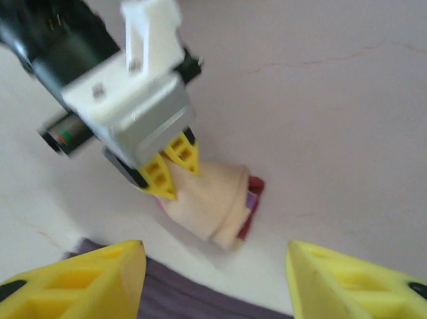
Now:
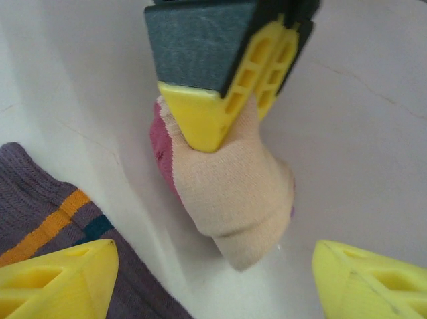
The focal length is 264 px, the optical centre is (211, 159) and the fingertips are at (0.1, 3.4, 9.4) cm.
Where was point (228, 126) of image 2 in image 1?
[171, 186]
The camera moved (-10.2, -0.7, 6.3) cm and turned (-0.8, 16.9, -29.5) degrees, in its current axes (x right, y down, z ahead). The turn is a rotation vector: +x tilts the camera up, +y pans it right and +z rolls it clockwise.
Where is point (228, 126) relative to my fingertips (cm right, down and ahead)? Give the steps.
In image 1: (171, 186)
Lens distortion: small
Corrected for the turn = (171, 186) rotated by (0.8, -16.9, 29.5) degrees = (80, 138)
Disparity in x = 80 − 228 = -148 px
Pixels from centre = 80 − 211 = -131 px
Depth = (focal length × move right − pixels from centre × move ahead) ÷ disparity = (264 × (-10.2) − (-131) × 6.3) ÷ (-148) = (-2692.8 − (-825.3)) ÷ (-148) = -1867.5 ÷ (-148) = 12.6 cm
Right of the camera = (x − centre x) × depth ÷ focal length = (228 − 211) × 12.6 ÷ 264 = 0.8 cm
Down from the camera = (y − centre y) × depth ÷ focal length = (126 − 159) × 12.6 ÷ 264 = -1.6 cm
Offset = (right, down, depth) − fingertips = (0.8, -1.6, 12.6) − (0.1, 3.4, 9.4) = (0.7, -5.0, 3.2) cm
Between the fingers? no
